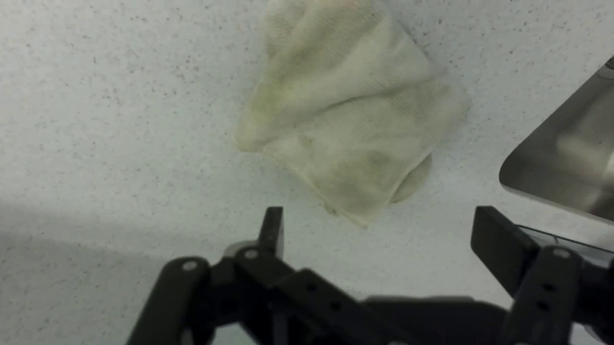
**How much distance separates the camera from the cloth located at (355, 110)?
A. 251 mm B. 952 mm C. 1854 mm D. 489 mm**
A

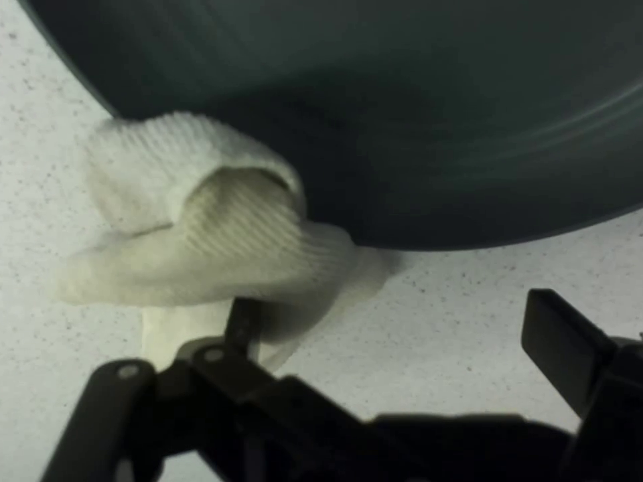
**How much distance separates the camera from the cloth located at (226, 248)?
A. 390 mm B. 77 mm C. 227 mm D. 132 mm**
D

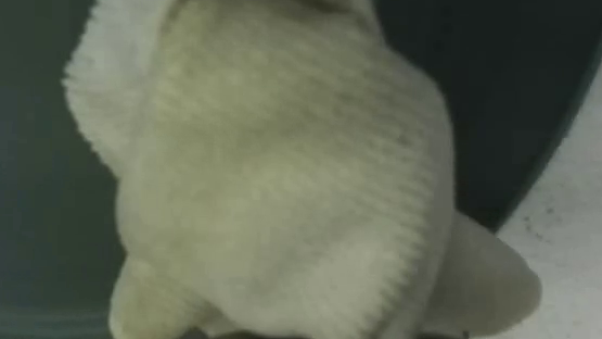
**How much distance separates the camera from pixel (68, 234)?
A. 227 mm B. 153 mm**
A

